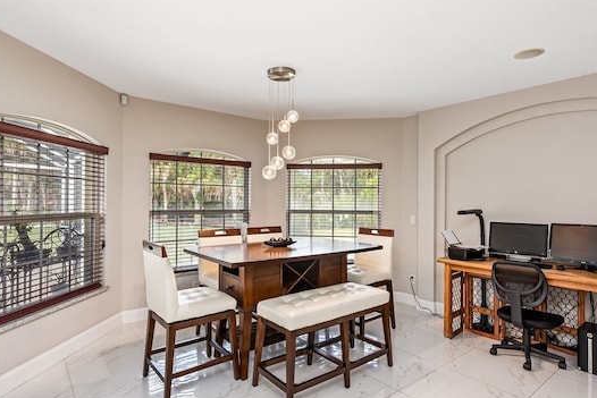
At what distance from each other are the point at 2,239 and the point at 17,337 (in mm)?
724

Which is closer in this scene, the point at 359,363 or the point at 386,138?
the point at 359,363

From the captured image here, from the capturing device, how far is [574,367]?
295 cm

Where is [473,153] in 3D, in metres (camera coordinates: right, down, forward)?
(1.99, -0.52, 4.08)

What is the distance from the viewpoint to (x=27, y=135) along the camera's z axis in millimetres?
2670

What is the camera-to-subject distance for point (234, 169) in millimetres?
4802

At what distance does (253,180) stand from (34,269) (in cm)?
267

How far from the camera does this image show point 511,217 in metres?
3.77

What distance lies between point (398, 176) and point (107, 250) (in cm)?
358

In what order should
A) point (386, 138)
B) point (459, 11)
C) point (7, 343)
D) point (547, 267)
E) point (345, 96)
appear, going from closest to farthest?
point (459, 11)
point (7, 343)
point (547, 267)
point (345, 96)
point (386, 138)

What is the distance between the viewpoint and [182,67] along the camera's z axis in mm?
3040

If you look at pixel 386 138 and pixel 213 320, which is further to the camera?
pixel 386 138

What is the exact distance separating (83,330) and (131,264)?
2.65 feet

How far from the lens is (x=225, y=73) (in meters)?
3.17

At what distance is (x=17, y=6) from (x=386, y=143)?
396cm

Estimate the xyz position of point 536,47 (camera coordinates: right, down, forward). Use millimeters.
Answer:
(1729, -1106, 2612)

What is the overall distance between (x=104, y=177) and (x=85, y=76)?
956 mm

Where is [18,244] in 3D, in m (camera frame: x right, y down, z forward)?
(-2.09, 0.34, 2.67)

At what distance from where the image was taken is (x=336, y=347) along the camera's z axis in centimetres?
330

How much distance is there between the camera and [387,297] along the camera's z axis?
283cm

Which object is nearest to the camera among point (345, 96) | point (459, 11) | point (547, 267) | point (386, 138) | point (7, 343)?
point (459, 11)

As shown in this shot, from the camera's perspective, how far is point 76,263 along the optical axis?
10.9ft
